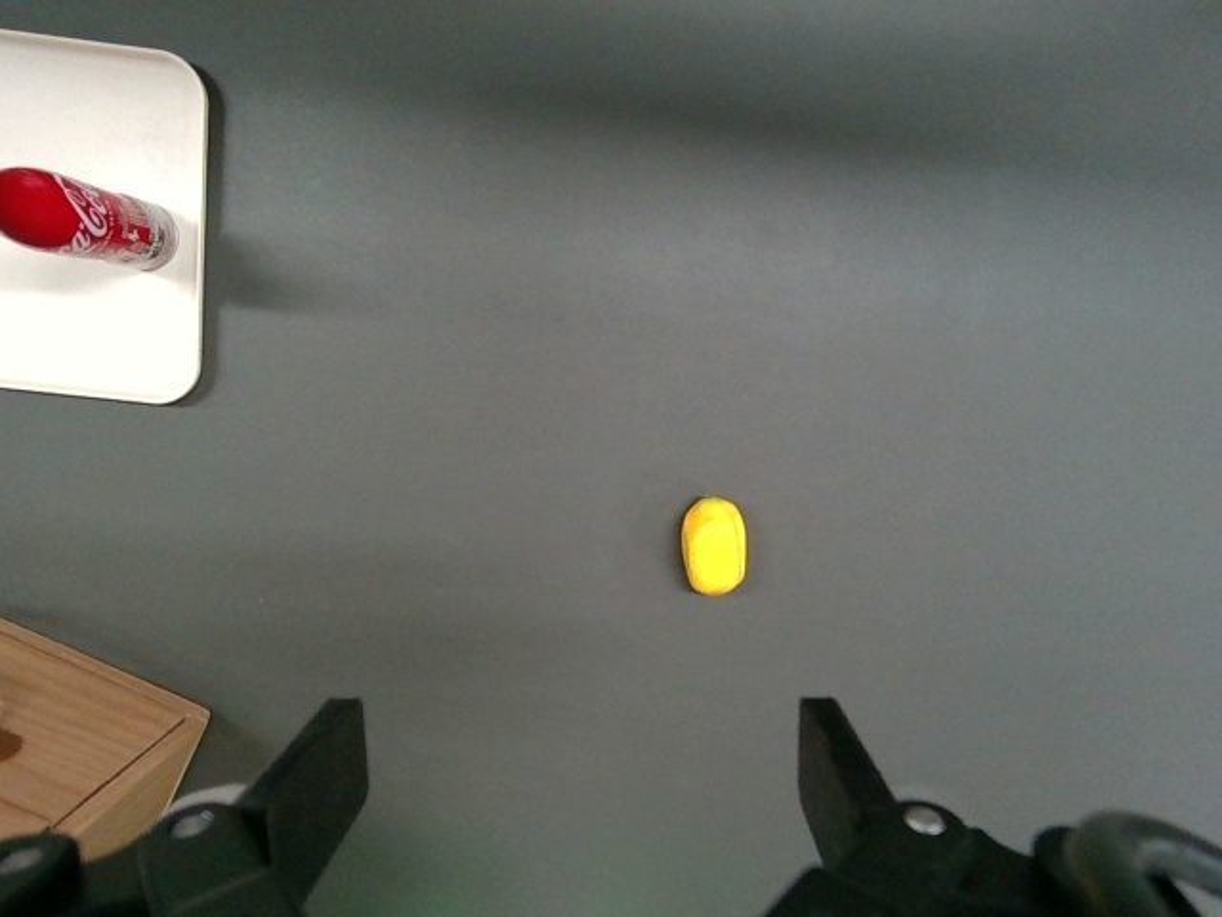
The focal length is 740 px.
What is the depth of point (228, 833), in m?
0.095
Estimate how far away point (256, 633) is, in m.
0.620
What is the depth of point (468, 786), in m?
0.647
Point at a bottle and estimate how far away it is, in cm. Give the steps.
Pixel: (81, 216)
Endpoints: (77, 255), (94, 186)
Size in pixels = √((94 - 77)² + (255 - 186)²) = 71 px
Physical size ≈ 4.9 cm
Depth = focal length · physical size / size in pixels = 740 · 4.9 / 71 = 51.1 cm
